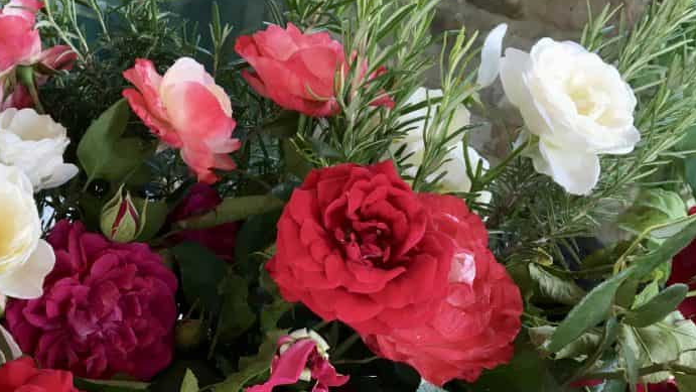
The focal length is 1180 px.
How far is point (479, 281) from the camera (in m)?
0.519
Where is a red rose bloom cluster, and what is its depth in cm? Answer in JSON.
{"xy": [398, 270], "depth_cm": 49.0}
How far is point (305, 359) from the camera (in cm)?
52.0
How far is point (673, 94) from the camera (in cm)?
60.4
